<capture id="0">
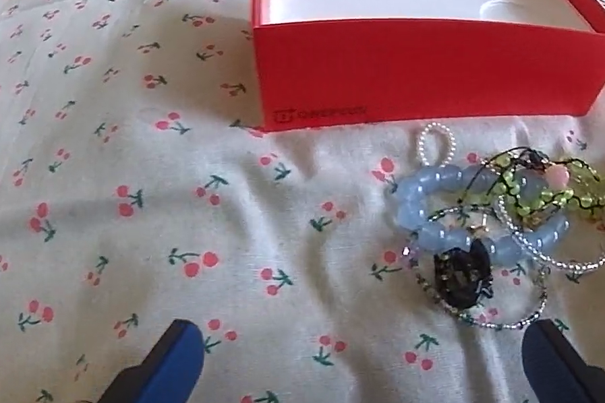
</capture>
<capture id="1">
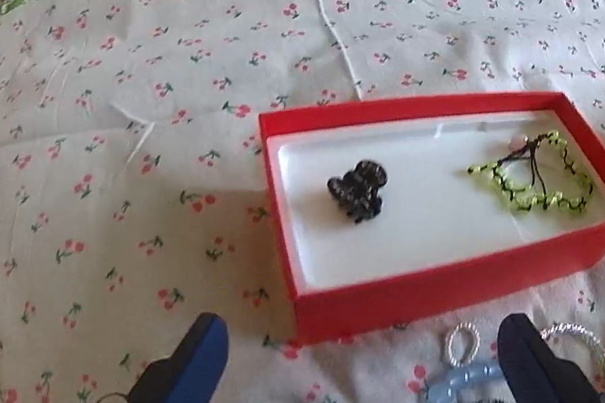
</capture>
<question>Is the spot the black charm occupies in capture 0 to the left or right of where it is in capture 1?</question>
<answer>right</answer>
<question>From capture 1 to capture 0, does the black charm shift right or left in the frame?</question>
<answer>right</answer>
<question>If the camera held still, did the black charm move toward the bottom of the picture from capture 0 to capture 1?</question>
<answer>no</answer>
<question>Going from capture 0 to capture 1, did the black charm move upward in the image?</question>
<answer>yes</answer>
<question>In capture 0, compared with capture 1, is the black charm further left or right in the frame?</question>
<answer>right</answer>
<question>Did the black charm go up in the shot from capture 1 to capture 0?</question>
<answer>no</answer>
